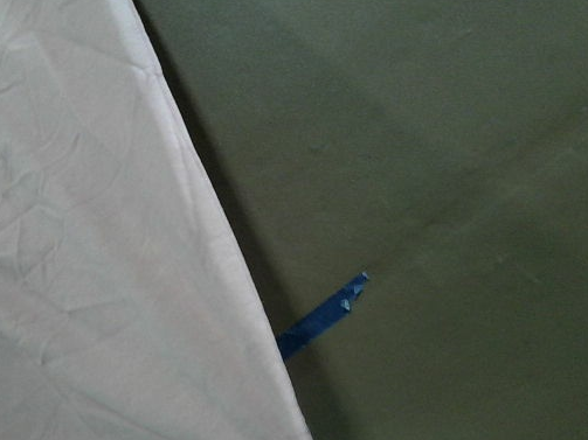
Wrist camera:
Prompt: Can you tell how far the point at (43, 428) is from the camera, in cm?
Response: The depth is 25.1 centimeters.

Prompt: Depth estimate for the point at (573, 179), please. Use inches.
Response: Roughly 8.4 inches.

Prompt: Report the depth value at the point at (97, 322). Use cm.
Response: 24.2 centimeters or so.

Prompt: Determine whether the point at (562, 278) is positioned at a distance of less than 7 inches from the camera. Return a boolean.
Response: False

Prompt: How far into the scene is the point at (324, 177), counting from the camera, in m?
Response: Around 0.229 meters.

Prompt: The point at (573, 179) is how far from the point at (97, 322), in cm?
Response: Around 20.9 centimeters.

